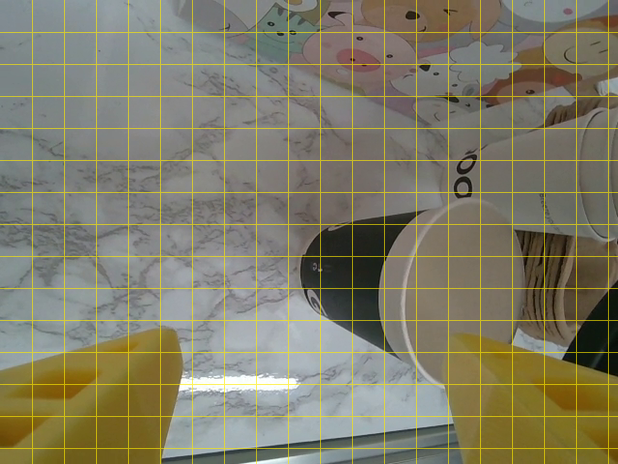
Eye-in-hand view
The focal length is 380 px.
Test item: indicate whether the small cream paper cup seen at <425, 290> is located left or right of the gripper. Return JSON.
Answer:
{"answer": "right"}
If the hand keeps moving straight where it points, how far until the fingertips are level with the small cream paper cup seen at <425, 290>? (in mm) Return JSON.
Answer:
{"answer_mm": 57}
